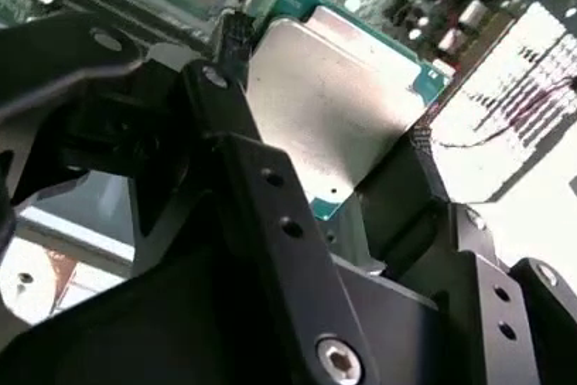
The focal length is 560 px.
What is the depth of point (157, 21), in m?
0.328
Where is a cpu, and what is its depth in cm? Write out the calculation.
Location: (325, 108)
Edge pixels: (262, 40), (386, 152)
Span in the image = sqrt((386 - 262)**2 + (152 - 40)**2) = 167 px
Physical span ~ 4.5 cm
Depth = focal length * physical span / span in the image = 560 * 4.5 / 167 = 15.1 cm
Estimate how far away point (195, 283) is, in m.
0.078
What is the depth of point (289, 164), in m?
0.097
